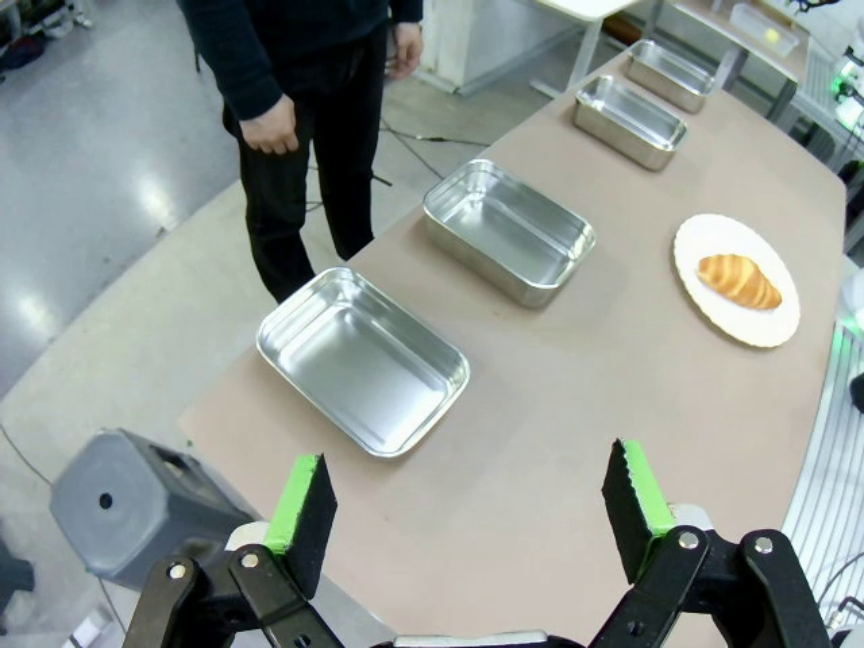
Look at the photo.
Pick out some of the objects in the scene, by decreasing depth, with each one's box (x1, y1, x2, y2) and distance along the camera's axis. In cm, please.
clear plastic container: [730, 3, 799, 58]; 137.6 cm
rectangular metal tray: [625, 40, 716, 113]; 85.7 cm
gray plastic stool: [50, 429, 251, 590]; 79.7 cm
rectangular metal tray: [574, 76, 687, 170]; 75.5 cm
white plate: [674, 213, 801, 347]; 62.7 cm
rectangular metal tray: [424, 159, 595, 308]; 60.7 cm
croissant: [698, 254, 782, 309]; 56.0 cm
rectangular metal tray: [256, 267, 470, 458]; 50.3 cm

